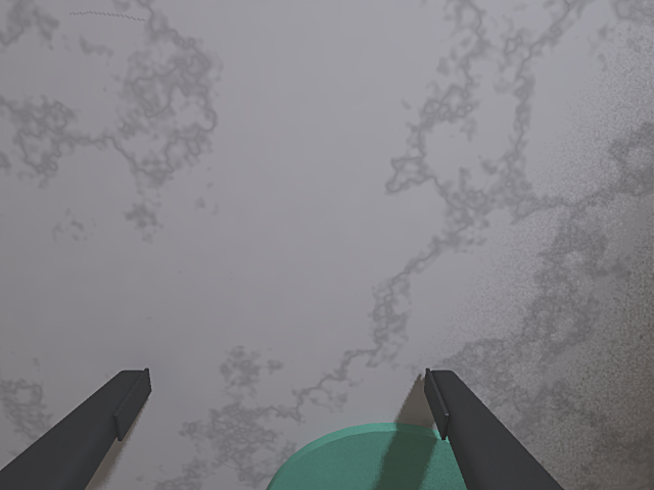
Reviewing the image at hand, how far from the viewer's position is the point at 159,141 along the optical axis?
0.390 feet

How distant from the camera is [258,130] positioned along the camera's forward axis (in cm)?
11.8

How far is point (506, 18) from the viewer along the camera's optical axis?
0.360ft

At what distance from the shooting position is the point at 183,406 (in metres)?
0.15

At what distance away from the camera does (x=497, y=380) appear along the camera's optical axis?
0.14 meters

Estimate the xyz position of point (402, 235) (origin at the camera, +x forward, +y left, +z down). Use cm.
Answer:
(12.7, -2.2, -0.3)

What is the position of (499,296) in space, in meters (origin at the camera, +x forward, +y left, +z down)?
(0.134, -0.053, 0.016)

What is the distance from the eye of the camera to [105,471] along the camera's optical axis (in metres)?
0.15

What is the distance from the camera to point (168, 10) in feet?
0.36

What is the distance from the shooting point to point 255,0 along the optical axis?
0.11 meters

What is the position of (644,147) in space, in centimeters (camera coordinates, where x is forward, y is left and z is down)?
(12.0, -8.7, -2.7)

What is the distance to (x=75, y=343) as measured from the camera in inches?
5.44

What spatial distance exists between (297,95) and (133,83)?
0.04m
